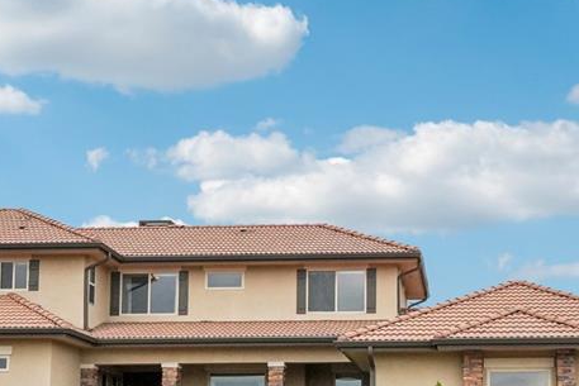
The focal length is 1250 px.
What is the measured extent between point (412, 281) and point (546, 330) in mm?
12803

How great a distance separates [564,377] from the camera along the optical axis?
2808 cm

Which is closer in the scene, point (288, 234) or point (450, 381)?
point (450, 381)

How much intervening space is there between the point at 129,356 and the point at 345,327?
618cm

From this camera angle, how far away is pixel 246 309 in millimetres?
37233

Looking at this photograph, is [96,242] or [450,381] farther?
[96,242]

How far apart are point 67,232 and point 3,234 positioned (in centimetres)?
193

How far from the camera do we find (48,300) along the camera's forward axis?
35575mm

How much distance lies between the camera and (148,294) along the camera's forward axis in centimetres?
3798

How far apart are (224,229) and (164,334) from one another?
556 cm

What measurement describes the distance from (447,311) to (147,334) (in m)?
9.34

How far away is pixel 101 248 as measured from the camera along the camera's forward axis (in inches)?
1399

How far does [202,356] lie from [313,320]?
351 cm

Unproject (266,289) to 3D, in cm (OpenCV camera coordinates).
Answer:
(-68, 289, 3726)

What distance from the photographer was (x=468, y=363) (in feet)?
93.4

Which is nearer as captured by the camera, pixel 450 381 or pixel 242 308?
pixel 450 381

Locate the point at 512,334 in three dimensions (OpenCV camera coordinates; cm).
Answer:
(507, 323, 2812)

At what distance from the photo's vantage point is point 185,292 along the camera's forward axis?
37660 millimetres

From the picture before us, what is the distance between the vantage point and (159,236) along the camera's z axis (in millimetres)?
39657

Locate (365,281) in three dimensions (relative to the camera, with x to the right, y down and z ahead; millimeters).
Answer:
(2260, 2640, 36908)

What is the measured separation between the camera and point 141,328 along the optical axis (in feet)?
119
